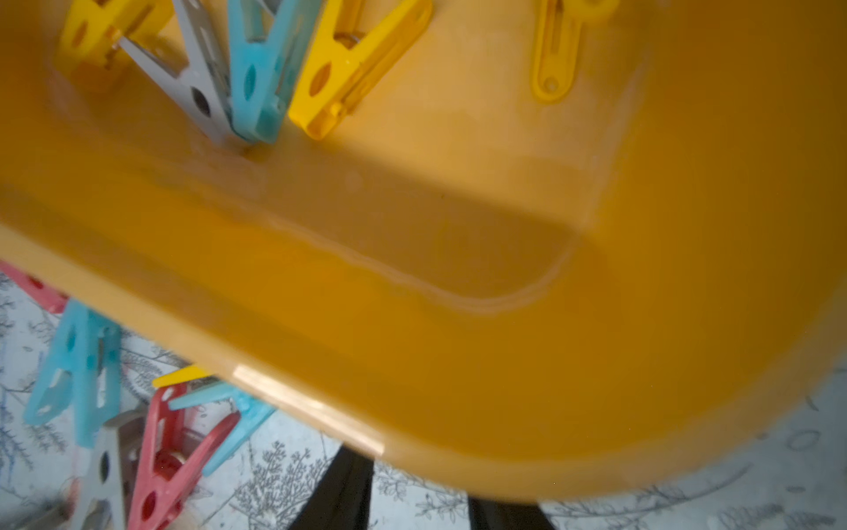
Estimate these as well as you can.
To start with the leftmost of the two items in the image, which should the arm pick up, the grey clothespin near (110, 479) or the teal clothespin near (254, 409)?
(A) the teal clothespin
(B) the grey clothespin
B
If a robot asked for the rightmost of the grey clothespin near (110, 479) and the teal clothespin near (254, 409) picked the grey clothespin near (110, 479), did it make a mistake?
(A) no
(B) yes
B
